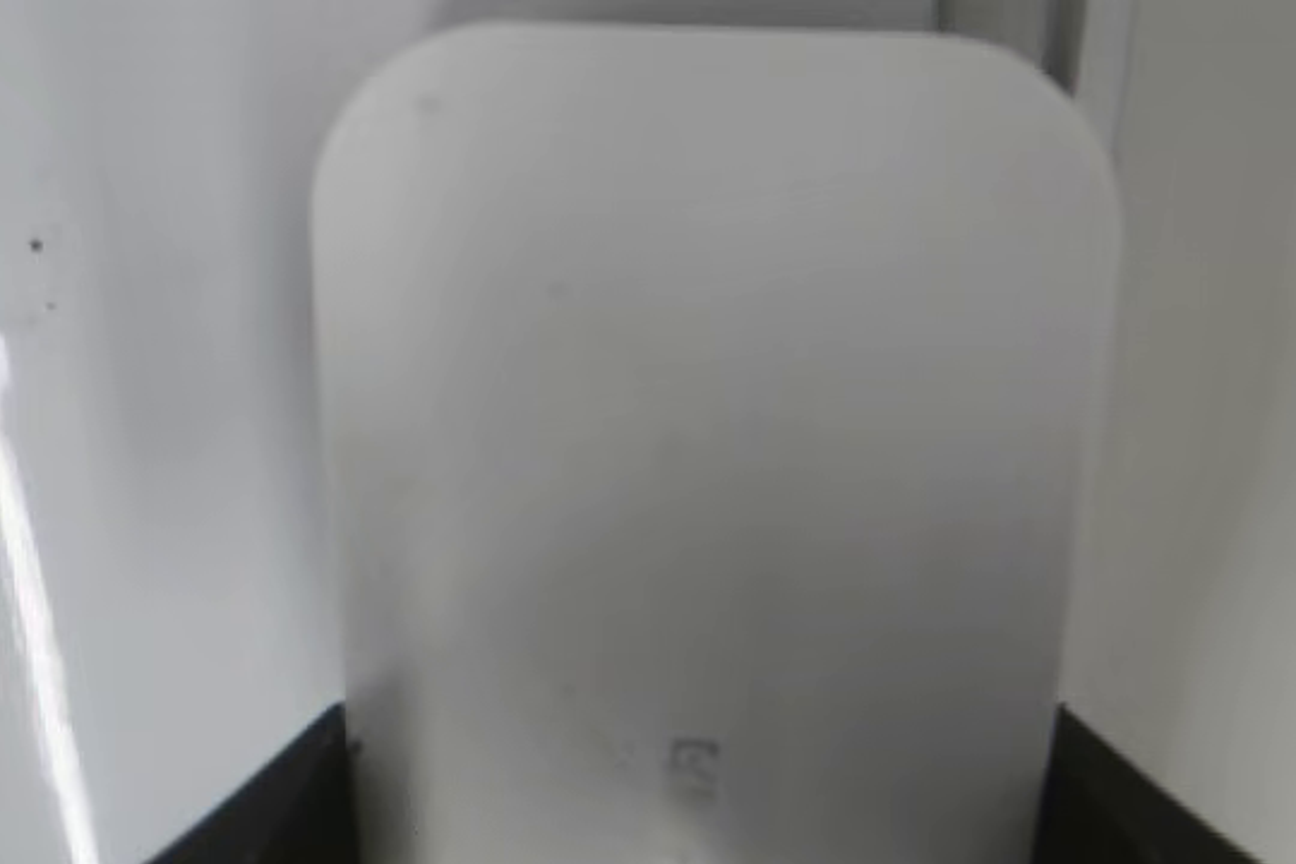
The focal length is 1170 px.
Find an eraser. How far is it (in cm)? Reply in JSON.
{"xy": [716, 459], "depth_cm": 9.1}
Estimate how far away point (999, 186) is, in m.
0.084
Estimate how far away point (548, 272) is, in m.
0.087
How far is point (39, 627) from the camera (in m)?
0.151
